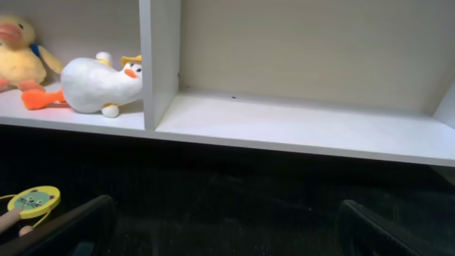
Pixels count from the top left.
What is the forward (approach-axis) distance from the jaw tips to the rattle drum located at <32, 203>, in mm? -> 125 mm
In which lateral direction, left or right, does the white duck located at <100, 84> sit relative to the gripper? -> left
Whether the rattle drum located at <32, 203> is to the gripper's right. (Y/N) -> N
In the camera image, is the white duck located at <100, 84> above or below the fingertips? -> above
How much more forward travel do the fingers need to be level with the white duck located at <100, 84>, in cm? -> 21.6 cm
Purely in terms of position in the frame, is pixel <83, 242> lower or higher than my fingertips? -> lower
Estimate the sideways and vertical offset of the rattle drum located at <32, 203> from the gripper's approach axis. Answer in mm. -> left 232 mm; down 128 mm
